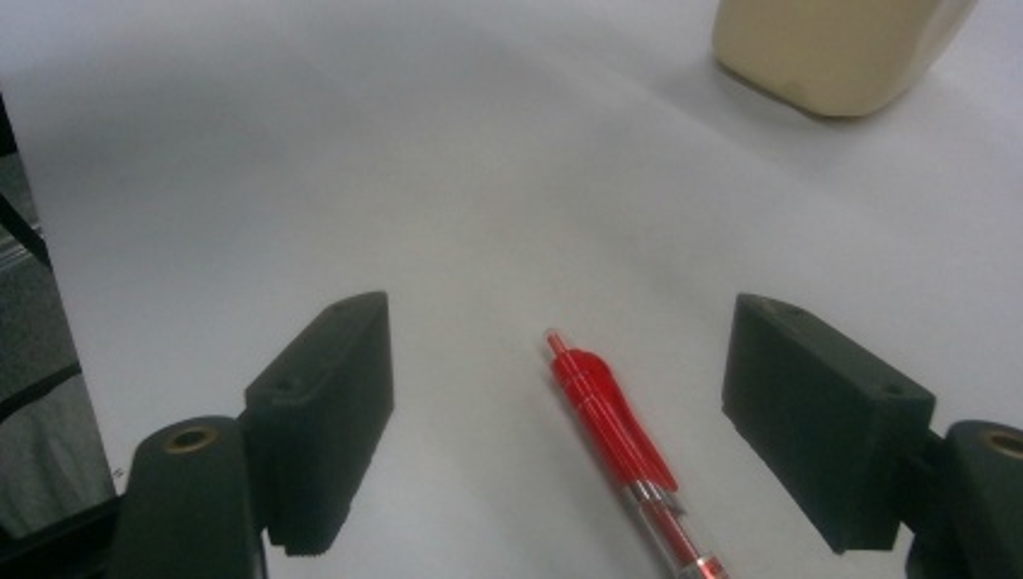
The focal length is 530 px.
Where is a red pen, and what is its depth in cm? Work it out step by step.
Position in the image: (638, 469)
Edges: (608, 472), (651, 446)
Size in pixels = √((651 − 608)² + (472 − 446)²) = 50 px
True size ≈ 1.4 cm
Distance = focal length × true size ÷ size in pixels = 530 × 1.4 ÷ 50 = 14.8 cm
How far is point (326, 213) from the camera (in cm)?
21.6
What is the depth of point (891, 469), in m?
0.066
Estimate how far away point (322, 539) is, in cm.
6.9
